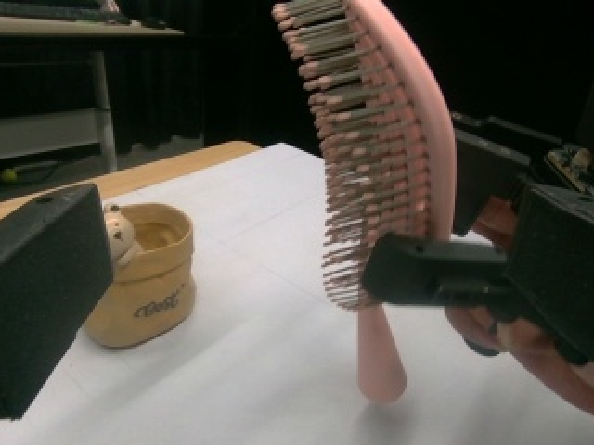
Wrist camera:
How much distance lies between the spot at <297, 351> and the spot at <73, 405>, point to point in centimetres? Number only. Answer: 15.0
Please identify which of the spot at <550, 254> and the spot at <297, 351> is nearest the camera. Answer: spot at <550, 254>
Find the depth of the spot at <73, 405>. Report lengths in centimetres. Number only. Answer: 24.1
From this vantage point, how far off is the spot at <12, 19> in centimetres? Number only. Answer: 116.4
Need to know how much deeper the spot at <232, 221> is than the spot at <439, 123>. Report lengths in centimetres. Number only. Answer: 34.1
